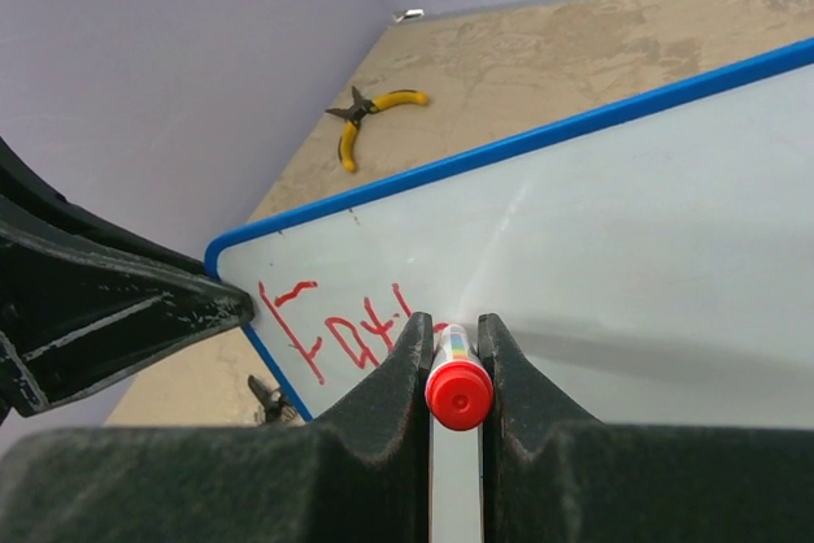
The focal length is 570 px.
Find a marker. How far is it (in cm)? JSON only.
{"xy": [458, 382], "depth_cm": 9.2}
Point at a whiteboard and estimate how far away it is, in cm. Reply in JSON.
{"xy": [730, 252], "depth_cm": 16.9}
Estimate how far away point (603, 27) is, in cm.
52.6
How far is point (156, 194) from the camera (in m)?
0.584
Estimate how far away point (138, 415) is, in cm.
55.1
